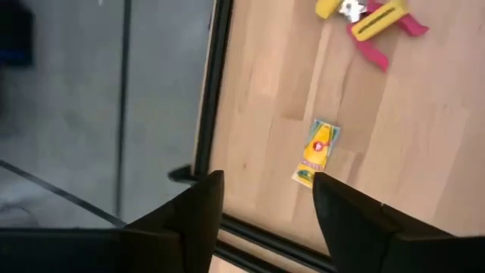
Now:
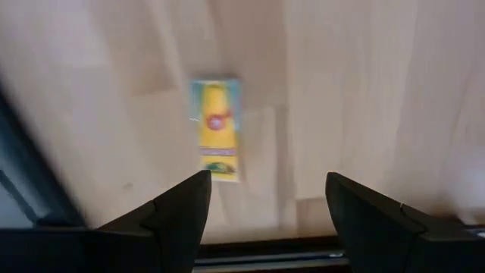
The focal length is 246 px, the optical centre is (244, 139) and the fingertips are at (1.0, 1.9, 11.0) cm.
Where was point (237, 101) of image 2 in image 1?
[335, 139]
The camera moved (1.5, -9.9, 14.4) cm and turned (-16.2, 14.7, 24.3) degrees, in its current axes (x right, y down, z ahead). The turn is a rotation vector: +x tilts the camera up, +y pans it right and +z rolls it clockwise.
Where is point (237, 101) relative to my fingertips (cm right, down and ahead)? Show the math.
In image 1: (335, 139)
Lens distortion: small
Without the rotation = (335, 139) rotated by (16.2, -14.7, -24.3) degrees = (250, 46)
Shift in y = 46 − 101 = -55 px
Pixels from centre = 46 − 139 = -93 px
Depth = (focal length × move down − pixels from centre × move ahead) / shift = (246 × (-9.9) − (-93) × 14.4) / (-55) = (-2435.4 − (-1339.2)) / (-55) = -1096.2 / (-55) = 19.9 cm
Right of the camera = (x − centre x) × depth / focal length = (237 − 244) × 19.9 / 246 = -0.6 cm
Down from the camera = (y − centre y) × depth / focal length = (101 − 139) × 19.9 / 246 = -3.1 cm
From the fingertips = (right, down, depth) − fingertips = (-0.6, -3.1, 19.9) − (1.0, 1.9, 11.0) = (-1.6, -5.0, 8.9) cm
Is that point where the fingertips would close? no
